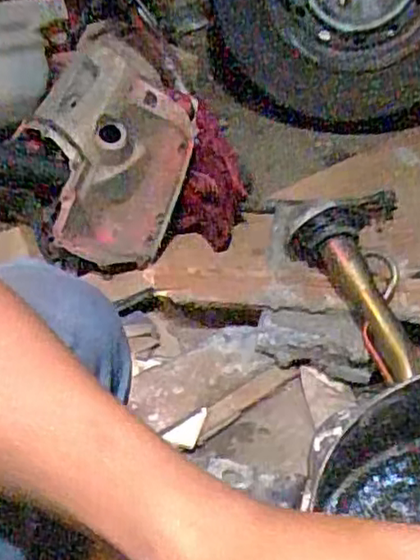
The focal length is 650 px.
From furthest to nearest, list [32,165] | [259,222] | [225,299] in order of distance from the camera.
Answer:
[259,222] → [32,165] → [225,299]

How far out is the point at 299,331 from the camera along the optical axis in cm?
86.2

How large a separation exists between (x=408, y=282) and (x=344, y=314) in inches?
4.33

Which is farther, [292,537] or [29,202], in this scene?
[29,202]

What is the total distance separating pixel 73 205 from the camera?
949 millimetres

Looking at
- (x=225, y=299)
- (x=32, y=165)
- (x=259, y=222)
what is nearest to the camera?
(x=225, y=299)

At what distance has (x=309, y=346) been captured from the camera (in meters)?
0.874

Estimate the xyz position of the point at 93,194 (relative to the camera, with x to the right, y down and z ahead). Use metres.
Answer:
(-0.170, -0.125, 0.944)

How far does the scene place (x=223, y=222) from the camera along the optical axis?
1.019 m

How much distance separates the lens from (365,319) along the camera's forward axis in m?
0.869

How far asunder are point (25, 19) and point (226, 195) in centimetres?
39.6

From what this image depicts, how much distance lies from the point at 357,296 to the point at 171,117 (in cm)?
36.3

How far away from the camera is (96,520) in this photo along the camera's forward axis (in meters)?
0.229

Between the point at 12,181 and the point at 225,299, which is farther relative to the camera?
the point at 12,181

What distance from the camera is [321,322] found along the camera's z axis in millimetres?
866

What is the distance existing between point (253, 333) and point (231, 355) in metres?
0.042

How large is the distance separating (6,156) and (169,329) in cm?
34.8

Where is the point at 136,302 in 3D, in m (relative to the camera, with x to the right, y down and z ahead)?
(-0.102, 0.031, 0.902)

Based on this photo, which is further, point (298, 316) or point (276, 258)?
point (276, 258)

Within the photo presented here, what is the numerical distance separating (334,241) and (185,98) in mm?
363

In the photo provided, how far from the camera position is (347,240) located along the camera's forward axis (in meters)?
0.880

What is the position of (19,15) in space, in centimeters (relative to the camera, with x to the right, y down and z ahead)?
(-28.1, -39.0, 95.6)

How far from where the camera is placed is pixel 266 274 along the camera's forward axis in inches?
34.97
